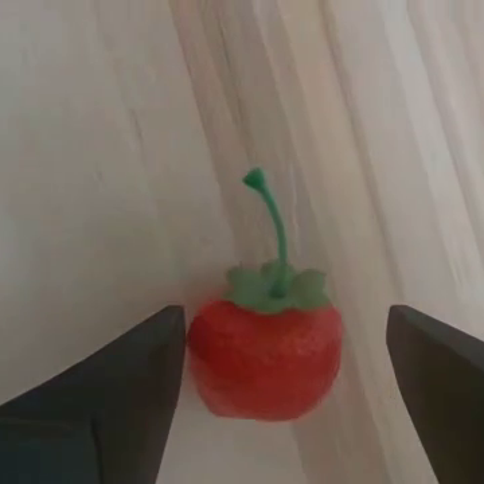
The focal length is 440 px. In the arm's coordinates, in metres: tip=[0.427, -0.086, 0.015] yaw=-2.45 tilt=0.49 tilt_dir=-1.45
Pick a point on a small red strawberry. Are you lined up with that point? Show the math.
Small red strawberry: at (265, 334)
Spot straight below the gripper: (284, 315)
Error right in the picture: about -0.005 m
Error up in the picture: about -0.005 m
Picture right, in the arm's axes = (cos(yaw), sin(yaw)) = (cos(-2.45), sin(-2.45)) = (-0.770, -0.638)
Picture up, in the arm's axes = (-sin(yaw), cos(yaw)) = (0.638, -0.770)
Move = error right * picture right + error up * picture up = -0.005 * (-0.770, -0.638) + (-0.005) * (0.638, -0.770) = (0.001, 0.007) m
New position = tip + move = (0.427, -0.086) + (0.001, 0.007) = (0.428, -0.079) m
Length of the move = sqrt(0.001^2 + 0.007^2) = 0.007 m
Lined up (within 0.02 m)? 0.007 < 0.02, so yes
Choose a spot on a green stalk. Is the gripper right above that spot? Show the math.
Green stalk: at (253, 180)
Spot straight below the gripper: (284, 315)
Error right in the picture: about -0.003 m
Error up in the picture: about 0.039 m
Picture right, in the arm's axes = (cos(yaw), sin(yaw)) = (cos(-2.45), sin(-2.45)) = (-0.770, -0.638)
Picture up, in the arm's axes = (-sin(yaw), cos(yaw)) = (0.638, -0.770)
Move = error right * picture right + error up * picture up = -0.003 * (-0.770, -0.638) + 0.039 * (0.638, -0.770) = (0.027, -0.028) m
New position = tip + move = (0.427, -0.086) + (0.027, -0.028) = (0.454, -0.114) m
Length of the move = sqrt(0.027^2 + (-0.028)^2) = 0.039 m
Lined up (within 0.02 m)? 0.039 >= 0.02, so no
